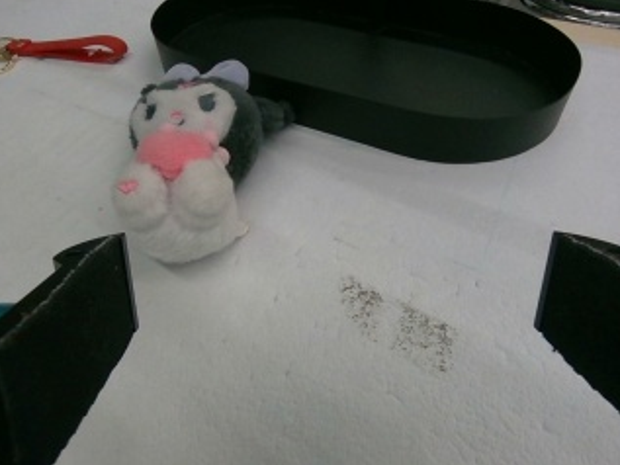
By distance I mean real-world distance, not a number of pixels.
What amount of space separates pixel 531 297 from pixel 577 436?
0.055m

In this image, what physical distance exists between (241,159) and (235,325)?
80 millimetres

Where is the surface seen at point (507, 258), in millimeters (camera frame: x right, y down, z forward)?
(89, 12, 195)

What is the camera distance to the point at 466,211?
0.706 feet

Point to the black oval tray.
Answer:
(460,116)

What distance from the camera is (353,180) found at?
0.232 meters

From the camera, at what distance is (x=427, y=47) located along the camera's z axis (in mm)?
328

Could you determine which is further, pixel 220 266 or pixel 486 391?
pixel 220 266

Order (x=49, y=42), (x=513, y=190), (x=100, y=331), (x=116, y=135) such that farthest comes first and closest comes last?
(x=49, y=42) > (x=116, y=135) > (x=513, y=190) > (x=100, y=331)

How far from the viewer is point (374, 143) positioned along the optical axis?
0.816 feet

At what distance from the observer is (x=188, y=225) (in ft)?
0.546

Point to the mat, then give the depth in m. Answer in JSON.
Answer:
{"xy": [394, 321], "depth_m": 0.175}

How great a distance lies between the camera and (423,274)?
19.0 cm

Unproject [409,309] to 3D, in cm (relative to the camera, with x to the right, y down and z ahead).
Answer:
(4.1, 3.2, 17.8)

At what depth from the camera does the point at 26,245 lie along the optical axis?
0.668 ft

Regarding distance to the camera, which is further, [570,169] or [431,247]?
[570,169]

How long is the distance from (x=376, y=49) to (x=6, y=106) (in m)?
0.273

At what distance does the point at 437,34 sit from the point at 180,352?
304mm

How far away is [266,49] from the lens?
33.2 cm
